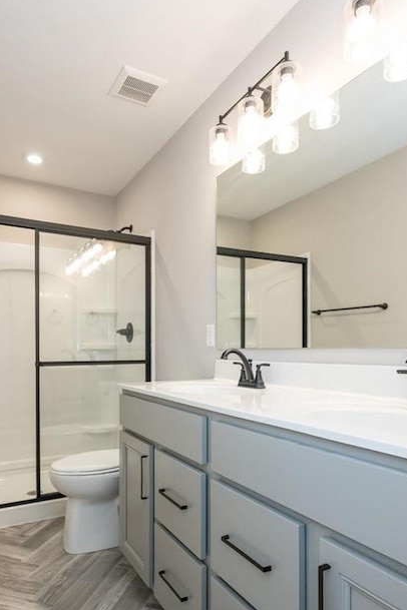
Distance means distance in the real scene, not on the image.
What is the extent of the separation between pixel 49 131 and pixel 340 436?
2592 mm

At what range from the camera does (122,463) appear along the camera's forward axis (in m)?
1.71

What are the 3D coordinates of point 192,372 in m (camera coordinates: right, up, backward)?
(-0.07, -0.42, -2.29)

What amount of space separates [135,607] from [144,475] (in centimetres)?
55

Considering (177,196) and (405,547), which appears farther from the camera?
(177,196)

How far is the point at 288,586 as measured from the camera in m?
0.76

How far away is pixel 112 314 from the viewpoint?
9.23 ft

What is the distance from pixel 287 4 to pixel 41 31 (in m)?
1.03

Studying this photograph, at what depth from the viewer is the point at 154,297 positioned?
2807mm

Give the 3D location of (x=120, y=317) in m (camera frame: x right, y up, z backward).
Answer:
(-0.61, -0.11, -2.81)

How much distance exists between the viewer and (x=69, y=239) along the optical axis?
264 centimetres

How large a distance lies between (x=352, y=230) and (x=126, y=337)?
5.77 feet

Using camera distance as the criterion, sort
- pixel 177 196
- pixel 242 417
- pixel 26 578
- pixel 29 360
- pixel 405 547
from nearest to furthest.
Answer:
1. pixel 405 547
2. pixel 242 417
3. pixel 26 578
4. pixel 177 196
5. pixel 29 360

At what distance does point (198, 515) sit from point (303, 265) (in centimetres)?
103

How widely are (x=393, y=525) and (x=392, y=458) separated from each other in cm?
11

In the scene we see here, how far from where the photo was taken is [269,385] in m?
1.72

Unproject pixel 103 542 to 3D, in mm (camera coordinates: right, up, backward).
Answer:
(-527, -1260, -1853)

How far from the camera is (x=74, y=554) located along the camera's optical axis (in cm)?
179

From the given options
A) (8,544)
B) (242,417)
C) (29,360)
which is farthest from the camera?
(29,360)

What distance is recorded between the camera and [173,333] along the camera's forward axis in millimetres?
2541

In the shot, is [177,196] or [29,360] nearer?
[177,196]

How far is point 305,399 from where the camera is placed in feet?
4.52

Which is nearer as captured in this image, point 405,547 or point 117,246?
point 405,547
